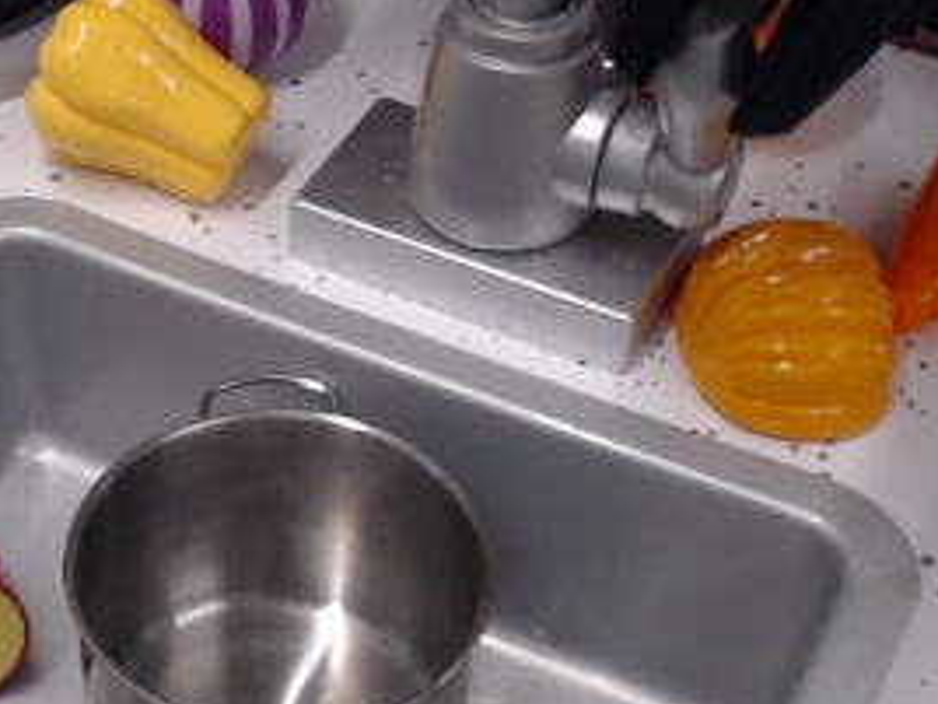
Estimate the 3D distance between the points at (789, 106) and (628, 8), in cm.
3.9
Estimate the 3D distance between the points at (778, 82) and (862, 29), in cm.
2.5
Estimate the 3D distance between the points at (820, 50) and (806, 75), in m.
0.007
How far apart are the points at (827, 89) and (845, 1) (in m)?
0.023
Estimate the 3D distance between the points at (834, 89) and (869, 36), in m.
0.016
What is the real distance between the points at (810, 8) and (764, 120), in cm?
2.4
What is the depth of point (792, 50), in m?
0.434
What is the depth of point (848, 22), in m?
0.411
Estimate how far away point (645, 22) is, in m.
0.431
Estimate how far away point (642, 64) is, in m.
0.440
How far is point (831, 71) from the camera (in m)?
0.422
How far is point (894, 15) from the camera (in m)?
0.406
